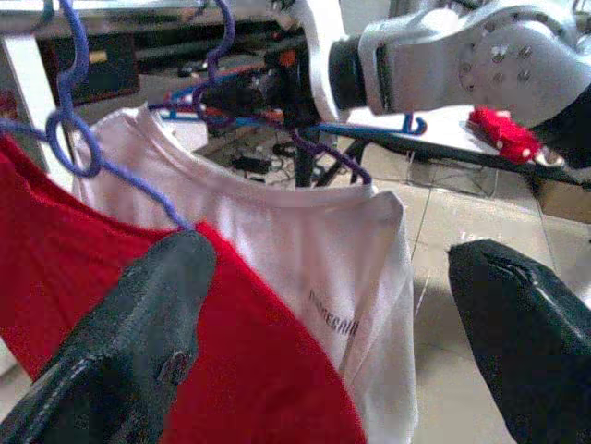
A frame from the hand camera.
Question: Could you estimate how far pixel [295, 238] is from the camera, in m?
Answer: 0.352 m.

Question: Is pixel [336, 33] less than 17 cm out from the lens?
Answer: No.

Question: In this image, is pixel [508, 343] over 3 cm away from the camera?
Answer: Yes.

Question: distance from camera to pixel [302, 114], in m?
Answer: 0.256 m.

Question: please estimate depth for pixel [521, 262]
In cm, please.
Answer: 7.9 cm.

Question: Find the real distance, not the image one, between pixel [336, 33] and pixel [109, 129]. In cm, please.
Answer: 24.0 cm.

